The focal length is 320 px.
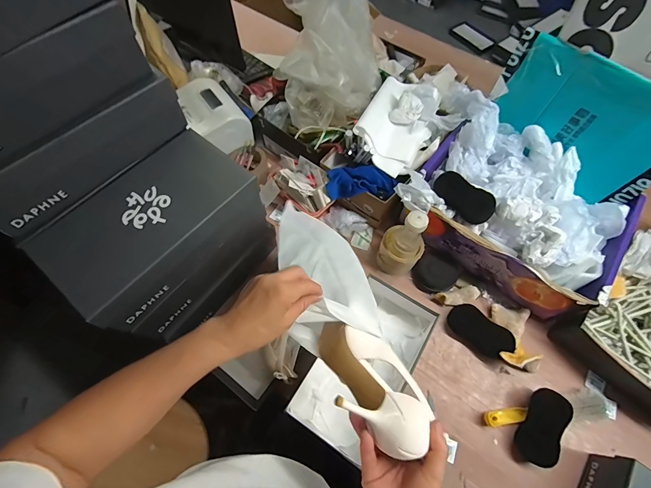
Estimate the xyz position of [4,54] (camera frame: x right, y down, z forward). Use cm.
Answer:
(-33.4, -19.7, 33.1)

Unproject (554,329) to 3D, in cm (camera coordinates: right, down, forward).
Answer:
(47.6, 17.8, 66.3)

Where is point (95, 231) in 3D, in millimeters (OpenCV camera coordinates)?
(-325, -17, 450)

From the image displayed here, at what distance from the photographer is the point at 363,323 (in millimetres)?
427

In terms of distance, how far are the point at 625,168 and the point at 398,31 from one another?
33.34 inches

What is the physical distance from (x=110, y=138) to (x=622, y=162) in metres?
0.895

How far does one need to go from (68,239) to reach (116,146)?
0.148 metres

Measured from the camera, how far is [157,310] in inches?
20.19

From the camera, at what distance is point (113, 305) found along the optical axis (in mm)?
416

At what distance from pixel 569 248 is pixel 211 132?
797mm

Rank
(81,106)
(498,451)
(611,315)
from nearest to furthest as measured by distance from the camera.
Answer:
1. (81,106)
2. (498,451)
3. (611,315)

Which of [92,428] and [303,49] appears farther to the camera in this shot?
[303,49]

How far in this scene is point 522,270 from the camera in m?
0.618

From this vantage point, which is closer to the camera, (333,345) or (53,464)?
(53,464)

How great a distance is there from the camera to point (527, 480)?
0.570 m

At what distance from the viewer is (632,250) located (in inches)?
25.71

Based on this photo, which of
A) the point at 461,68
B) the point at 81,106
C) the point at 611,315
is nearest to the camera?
the point at 81,106

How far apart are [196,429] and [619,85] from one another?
3.371 ft

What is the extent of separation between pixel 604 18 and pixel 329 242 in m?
0.562

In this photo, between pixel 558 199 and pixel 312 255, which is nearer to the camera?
pixel 312 255

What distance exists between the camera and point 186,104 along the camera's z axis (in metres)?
0.772

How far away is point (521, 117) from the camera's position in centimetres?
68.3

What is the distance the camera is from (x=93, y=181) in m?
0.474
